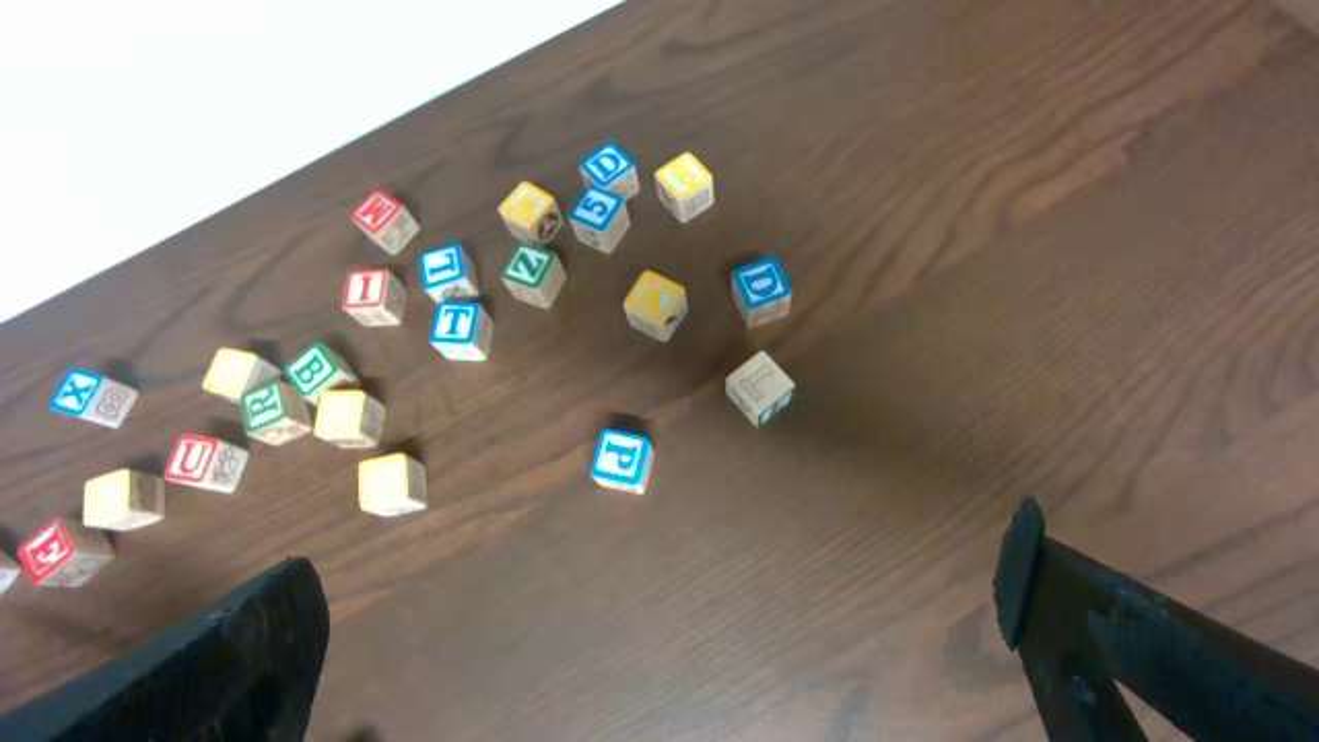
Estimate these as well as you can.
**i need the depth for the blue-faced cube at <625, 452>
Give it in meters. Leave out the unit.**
0.394

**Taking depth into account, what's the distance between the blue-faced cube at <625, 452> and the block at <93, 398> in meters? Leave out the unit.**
0.371

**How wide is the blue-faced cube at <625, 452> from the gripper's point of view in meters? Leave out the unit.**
0.034

